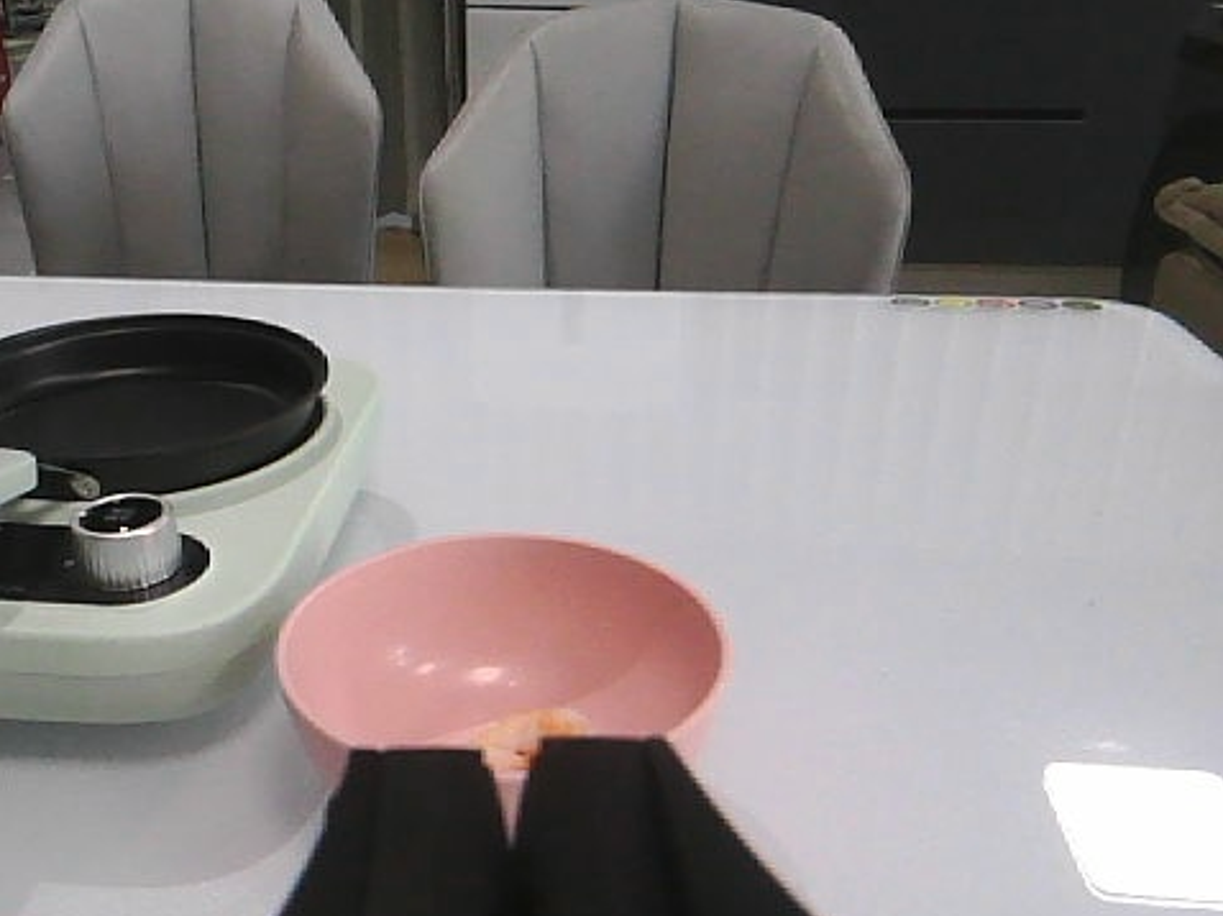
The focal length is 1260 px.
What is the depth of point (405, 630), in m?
0.41
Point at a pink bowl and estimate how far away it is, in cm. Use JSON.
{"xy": [446, 638], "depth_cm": 42.1}
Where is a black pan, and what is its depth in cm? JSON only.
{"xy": [139, 402], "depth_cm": 55.5}
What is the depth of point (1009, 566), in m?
0.53
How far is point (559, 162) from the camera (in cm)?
130.9
